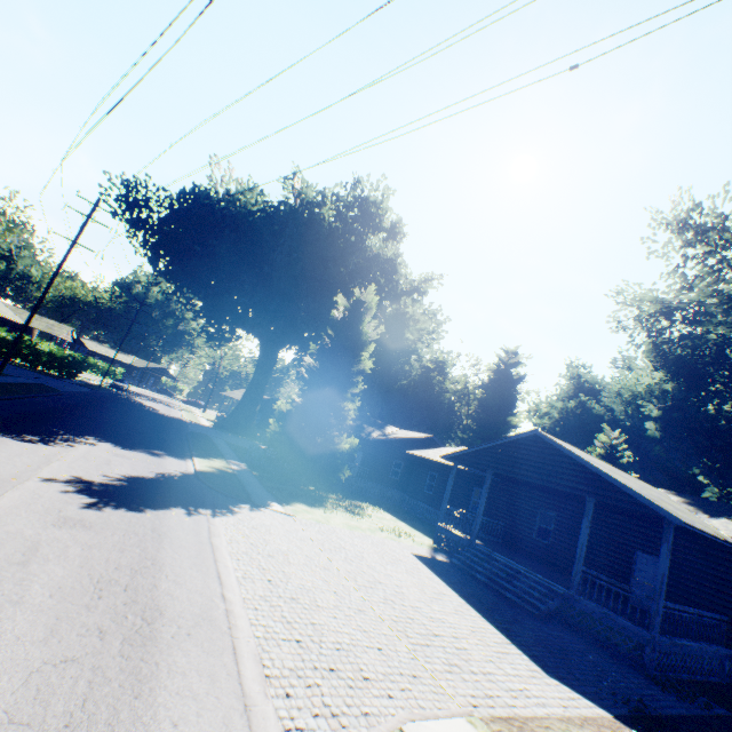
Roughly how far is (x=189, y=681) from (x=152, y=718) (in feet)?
2.28

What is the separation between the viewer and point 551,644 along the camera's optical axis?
10414mm

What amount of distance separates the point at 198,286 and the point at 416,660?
129 feet

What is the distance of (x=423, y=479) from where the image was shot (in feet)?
97.1

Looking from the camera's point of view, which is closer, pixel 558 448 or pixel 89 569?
pixel 89 569

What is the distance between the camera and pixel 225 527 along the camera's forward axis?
10.5 m

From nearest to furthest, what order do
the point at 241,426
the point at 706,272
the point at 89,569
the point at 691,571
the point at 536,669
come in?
the point at 89,569 → the point at 536,669 → the point at 691,571 → the point at 706,272 → the point at 241,426

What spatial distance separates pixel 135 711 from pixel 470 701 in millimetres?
5248

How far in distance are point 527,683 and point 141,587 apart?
25.6ft

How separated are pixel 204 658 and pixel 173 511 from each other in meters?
6.21

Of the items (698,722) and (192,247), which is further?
(192,247)

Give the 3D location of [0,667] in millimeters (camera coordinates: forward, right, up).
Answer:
(3834, -3828, -3157)

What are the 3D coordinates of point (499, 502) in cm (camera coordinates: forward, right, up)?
(2288, 833, -854)

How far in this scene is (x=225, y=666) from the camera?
16.3 feet

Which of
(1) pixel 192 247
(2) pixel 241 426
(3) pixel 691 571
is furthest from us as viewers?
(2) pixel 241 426

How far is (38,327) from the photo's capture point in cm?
5803

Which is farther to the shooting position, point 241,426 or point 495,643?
point 241,426

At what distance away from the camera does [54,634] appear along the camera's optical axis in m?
4.51

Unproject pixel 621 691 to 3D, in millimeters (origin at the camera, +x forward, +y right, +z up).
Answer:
(8852, 6182, -7870)

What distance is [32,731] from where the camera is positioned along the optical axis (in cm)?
332

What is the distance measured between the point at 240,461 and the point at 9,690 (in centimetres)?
2109

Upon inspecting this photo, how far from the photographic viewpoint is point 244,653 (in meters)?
5.35

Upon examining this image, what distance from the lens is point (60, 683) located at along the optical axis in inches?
153
